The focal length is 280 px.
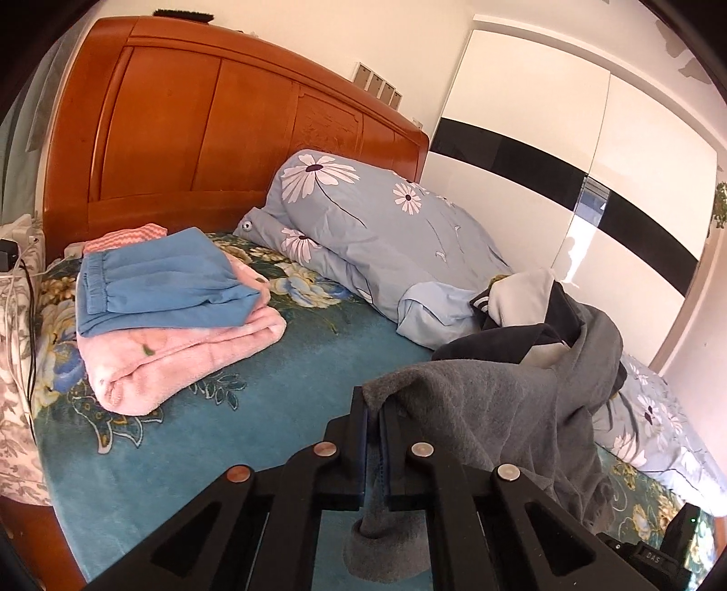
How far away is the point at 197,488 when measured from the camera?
0.183 meters

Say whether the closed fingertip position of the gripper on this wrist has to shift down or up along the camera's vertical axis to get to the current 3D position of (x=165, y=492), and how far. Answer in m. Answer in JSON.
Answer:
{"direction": "down", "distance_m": 0.118}

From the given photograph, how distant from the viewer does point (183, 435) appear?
222 millimetres

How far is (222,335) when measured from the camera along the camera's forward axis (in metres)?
0.322

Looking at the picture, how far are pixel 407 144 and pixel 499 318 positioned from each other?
4.083 ft

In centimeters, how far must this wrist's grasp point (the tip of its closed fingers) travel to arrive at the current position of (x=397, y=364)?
33.7

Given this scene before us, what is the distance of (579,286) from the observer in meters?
1.383

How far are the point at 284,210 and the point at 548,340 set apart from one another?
0.727 meters

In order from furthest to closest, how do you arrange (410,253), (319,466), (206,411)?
(410,253) → (206,411) → (319,466)

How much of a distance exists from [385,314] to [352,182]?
1.336 feet

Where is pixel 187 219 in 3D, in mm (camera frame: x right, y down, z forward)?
(-492, -274, 612)

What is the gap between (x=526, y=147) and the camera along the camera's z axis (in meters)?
1.318

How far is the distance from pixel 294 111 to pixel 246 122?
0.187 meters

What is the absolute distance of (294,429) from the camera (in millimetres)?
287

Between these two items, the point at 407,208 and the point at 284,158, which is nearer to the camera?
the point at 284,158

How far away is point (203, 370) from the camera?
0.287 meters

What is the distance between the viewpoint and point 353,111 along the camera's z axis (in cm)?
87.4

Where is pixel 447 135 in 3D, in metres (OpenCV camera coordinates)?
(0.558, -1.291, 1.587)

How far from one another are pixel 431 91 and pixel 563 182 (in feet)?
3.410

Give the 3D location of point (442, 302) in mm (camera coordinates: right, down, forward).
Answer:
(150, -35, 543)

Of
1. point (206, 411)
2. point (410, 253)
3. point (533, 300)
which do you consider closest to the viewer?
point (206, 411)

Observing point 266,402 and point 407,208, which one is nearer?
point 266,402

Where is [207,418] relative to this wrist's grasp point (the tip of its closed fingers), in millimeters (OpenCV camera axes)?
(-172, 72, 121)

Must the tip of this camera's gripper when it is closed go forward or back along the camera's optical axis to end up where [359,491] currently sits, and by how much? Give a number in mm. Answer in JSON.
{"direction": "back", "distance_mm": 66}

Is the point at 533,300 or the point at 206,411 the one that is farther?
the point at 533,300

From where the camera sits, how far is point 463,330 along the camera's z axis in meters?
0.509

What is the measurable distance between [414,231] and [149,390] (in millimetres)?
851
